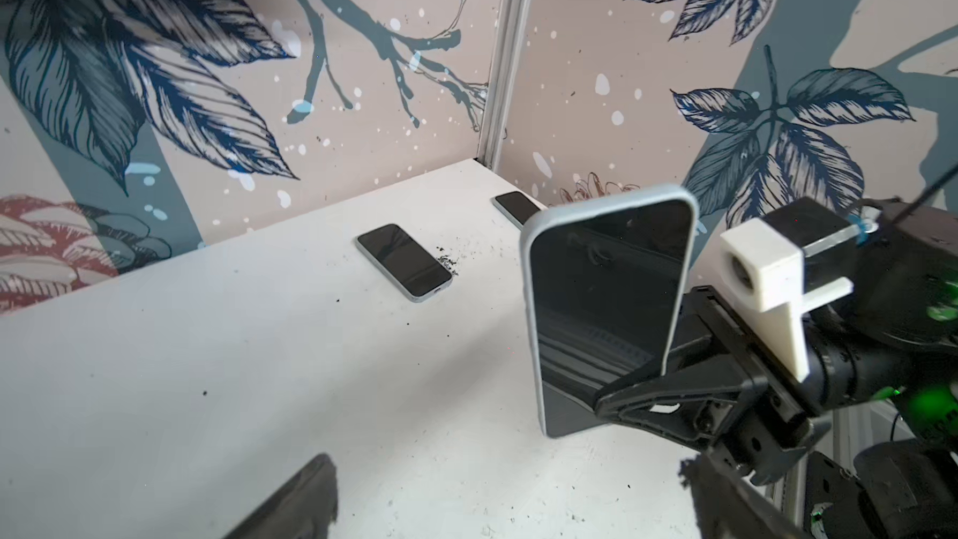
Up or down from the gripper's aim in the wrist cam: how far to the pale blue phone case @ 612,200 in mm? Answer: Up: 45 millimetres
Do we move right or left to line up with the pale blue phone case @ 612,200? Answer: Right
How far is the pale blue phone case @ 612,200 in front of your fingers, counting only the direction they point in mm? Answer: About 73 millimetres
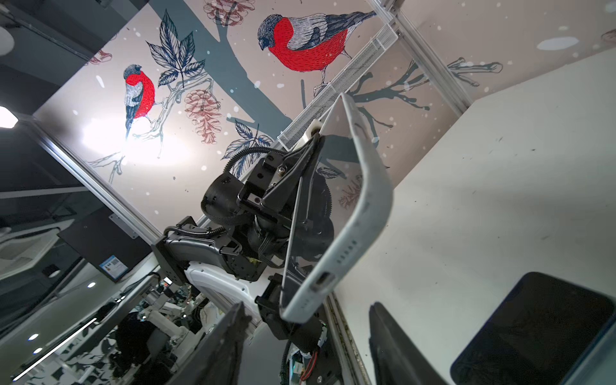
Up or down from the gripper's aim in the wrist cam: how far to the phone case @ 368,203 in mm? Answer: Up: 56 millimetres
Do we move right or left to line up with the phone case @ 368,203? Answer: Right
